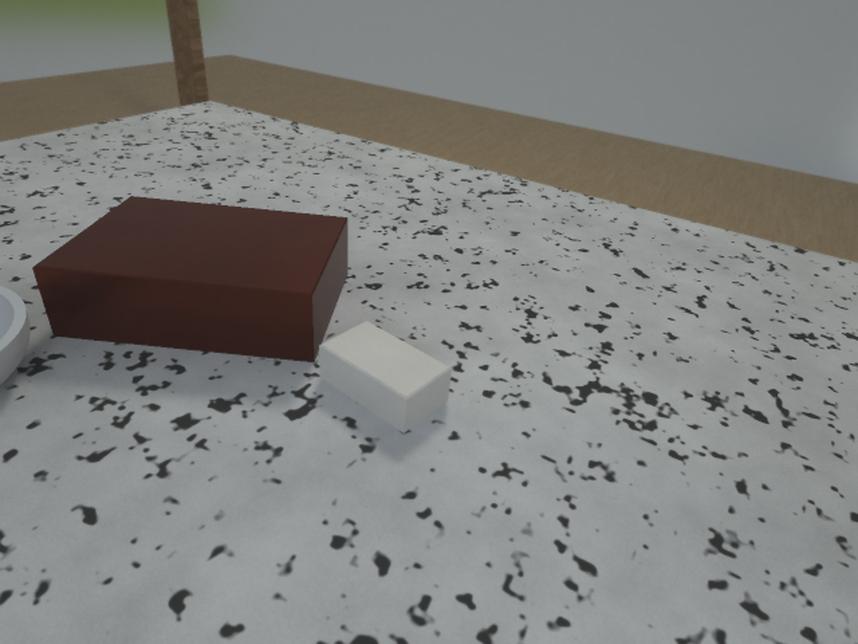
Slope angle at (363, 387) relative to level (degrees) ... 90 deg
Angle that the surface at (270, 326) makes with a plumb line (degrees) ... 0 deg
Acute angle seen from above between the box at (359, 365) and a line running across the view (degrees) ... 40 deg
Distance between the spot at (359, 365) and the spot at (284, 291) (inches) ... 1.9 inches
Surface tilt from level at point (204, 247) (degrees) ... 0 deg
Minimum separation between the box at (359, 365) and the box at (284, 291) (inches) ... 0.4 inches
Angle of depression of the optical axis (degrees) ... 32 deg
